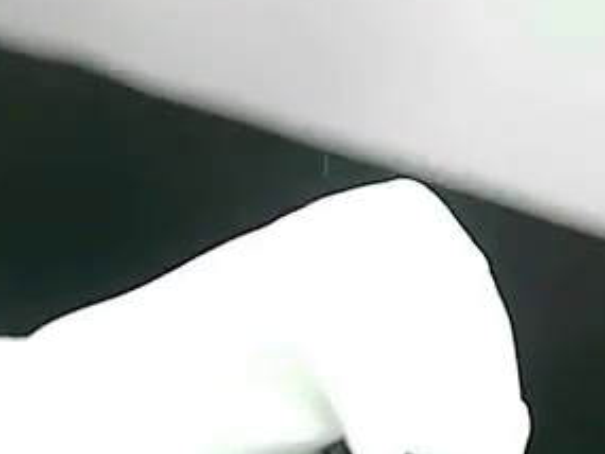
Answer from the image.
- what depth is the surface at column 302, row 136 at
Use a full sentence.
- The camera is separated from the surface at column 302, row 136 by 51.7 cm.
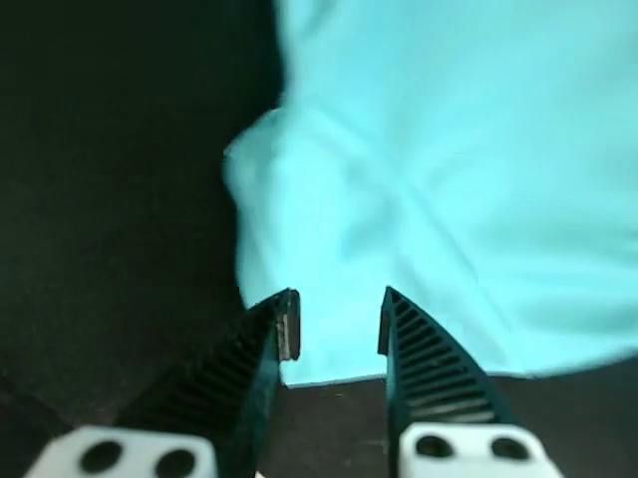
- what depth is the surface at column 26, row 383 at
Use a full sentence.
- The camera is separated from the surface at column 26, row 383 by 21.2 cm.
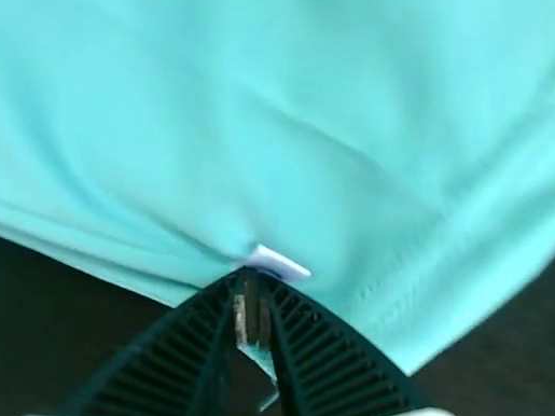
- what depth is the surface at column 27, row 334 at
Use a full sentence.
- The camera is separated from the surface at column 27, row 334 by 14.2 cm.
